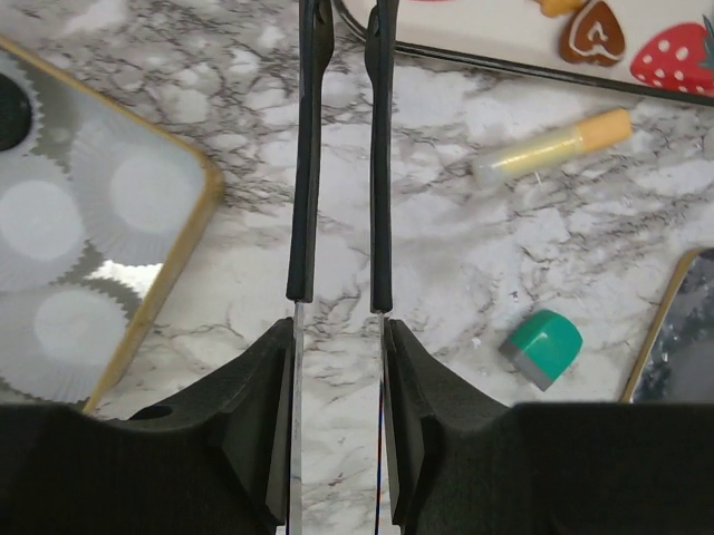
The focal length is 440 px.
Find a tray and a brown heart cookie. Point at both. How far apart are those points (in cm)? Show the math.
Tray: pixel (507, 36), depth ≈ 30.0 cm
Brown heart cookie: pixel (594, 38), depth ≈ 29.9 cm
Gap across the image ≈ 6.0 cm
Depth gap = 30.0 - 29.9 = 0.1 cm
Total distance = √(gap across the image² + depth gap²) = √(6.0² + 0.1²) = 6.0 cm
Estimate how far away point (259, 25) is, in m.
0.28
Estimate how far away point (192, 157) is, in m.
0.28
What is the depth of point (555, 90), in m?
0.32
